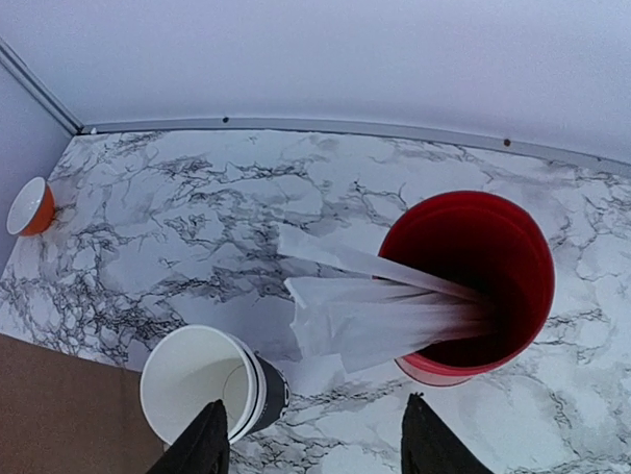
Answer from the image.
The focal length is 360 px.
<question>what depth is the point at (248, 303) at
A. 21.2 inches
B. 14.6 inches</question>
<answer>B</answer>
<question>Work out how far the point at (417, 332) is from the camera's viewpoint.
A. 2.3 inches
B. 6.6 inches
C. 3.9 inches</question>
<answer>B</answer>
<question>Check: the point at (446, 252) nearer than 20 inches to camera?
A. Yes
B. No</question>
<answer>A</answer>
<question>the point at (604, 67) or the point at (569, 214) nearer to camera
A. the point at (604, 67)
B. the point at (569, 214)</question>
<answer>A</answer>
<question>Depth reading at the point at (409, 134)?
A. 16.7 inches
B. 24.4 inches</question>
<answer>A</answer>
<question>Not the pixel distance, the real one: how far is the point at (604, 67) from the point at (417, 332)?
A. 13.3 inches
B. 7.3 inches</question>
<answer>A</answer>
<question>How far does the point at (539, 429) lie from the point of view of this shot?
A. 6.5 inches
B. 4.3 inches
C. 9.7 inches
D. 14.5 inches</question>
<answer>C</answer>
